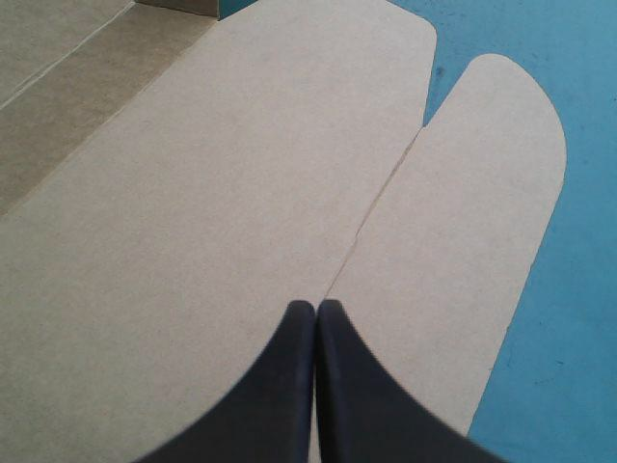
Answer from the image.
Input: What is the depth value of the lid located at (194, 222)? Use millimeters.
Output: 300 millimeters
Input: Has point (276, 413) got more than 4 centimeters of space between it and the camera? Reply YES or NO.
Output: YES
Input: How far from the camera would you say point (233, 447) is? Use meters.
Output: 0.062 meters
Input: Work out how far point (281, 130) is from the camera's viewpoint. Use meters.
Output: 0.343 meters
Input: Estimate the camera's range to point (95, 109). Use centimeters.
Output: 34.7 centimeters
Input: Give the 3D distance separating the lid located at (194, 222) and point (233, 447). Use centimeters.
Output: 24.7 centimeters
